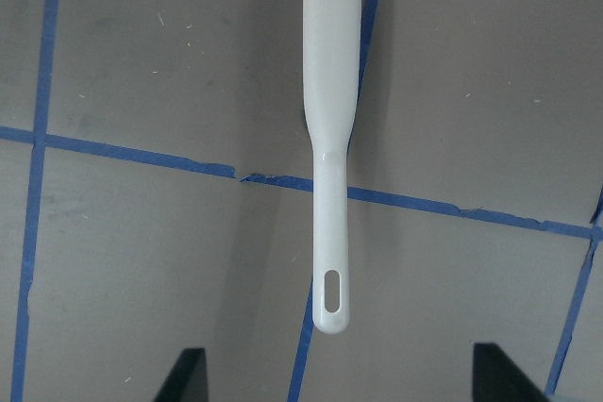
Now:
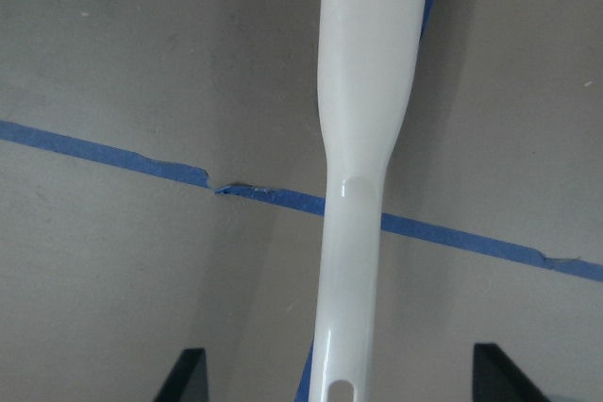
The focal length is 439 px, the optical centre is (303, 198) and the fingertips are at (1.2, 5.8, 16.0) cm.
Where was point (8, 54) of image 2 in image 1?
[104, 99]
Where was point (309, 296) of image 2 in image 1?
[306, 249]
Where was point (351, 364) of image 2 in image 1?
[336, 260]
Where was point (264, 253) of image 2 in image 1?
[274, 221]
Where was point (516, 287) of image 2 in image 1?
[443, 231]
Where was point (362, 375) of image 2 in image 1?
[343, 267]
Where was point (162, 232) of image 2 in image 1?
[205, 211]
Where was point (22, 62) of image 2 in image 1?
[113, 104]
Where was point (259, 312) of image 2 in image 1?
[273, 264]
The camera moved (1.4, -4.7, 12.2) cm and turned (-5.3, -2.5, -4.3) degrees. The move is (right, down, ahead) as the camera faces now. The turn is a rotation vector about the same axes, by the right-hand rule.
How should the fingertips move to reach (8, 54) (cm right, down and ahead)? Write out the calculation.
In image 1: (104, 99)
Lens distortion: small
Corrected for the turn = (104, 99) rotated by (5.3, 2.5, 4.3) degrees = (131, 43)
Shift in x = 131 - 8 = 123 px
Pixels from centre = 131 - 303 = -172 px
Depth = (focal length * move right - pixels from centre * move ahead) / shift = (439 * 1.4 - (-172) * 12.2) / 123 = (614.6 - (-2098.4)) / 123 = 2713 / 123 = 22.1 cm
Right of the camera ≈ -15.0 cm
Down from the camera ≈ -7.3 cm
Offset = (right, down, depth) - fingertips = (-15.0, -7.3, 22.1) - (1.2, 5.8, 16.0) = (-16.2, -13.1, 6.1) cm
If I closed now, would that point be between the fingertips? no
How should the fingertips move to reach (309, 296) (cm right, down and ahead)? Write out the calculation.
In image 1: (306, 249)
Lens distortion: small
Corrected for the turn = (306, 249) rotated by (5.3, 2.5, 4.3) degrees = (323, 209)
Shift in y = 209 - 296 = -87 px
Pixels from centre = 209 - 198 = 11 px
Depth = (focal length * move down - pixels from centre * move ahead) / shift = (439 * (-4.7) - 11 * 12.2) / (-87) = (-2063.3 - 134.2) / (-87) = -2197.5 / (-87) = 25.3 cm
Right of the camera = (x - centre x) * depth / focal length = (309 - 303) * 25.3 / 439 = 0.3 cm
Down from the camera = (y - centre y) * depth / focal length = (296 - 198) * 25.3 / 439 = 5.6 cm
Offset = (right, down, depth) - fingertips = (0.3, 5.6, 25.3) - (1.2, 5.8, 16.0) = (-0.9, -0.2, 9.3) cm
If I closed now, would that point be between the fingertips? no
